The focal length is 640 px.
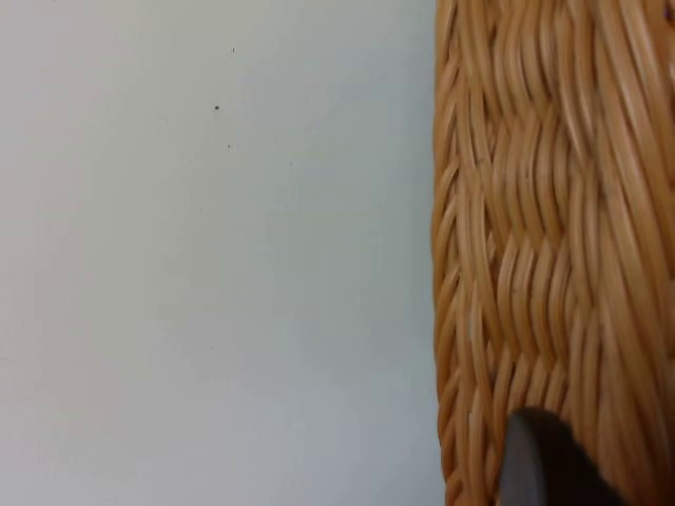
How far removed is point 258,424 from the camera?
28.5 cm

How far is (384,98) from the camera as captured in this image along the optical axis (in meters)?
0.32

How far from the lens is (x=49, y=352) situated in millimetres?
242

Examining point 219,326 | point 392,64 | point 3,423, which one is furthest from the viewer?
point 392,64

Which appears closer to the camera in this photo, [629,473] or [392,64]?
[629,473]

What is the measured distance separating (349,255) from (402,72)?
98 millimetres

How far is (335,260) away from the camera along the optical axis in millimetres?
306

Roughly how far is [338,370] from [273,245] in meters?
0.07

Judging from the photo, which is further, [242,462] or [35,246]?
[242,462]

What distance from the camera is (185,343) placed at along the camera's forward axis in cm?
26.8

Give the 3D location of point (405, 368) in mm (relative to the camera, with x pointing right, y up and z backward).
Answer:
(32, -52, -327)

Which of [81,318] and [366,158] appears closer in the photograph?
[81,318]

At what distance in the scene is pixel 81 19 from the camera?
0.25m

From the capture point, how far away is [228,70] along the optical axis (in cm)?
27.9

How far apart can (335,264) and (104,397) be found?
116mm

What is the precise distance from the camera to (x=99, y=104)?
252 mm

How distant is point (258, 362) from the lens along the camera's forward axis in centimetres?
28.5

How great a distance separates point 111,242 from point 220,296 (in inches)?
1.96

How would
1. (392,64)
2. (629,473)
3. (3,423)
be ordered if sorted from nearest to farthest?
1. (629,473)
2. (3,423)
3. (392,64)

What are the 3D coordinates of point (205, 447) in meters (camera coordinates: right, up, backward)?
(-0.057, -0.077, -0.272)

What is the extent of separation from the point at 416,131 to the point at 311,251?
3.42 inches

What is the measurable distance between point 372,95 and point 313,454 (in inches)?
6.85

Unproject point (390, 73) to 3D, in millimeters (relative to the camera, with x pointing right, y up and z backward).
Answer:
(25, 95, -323)
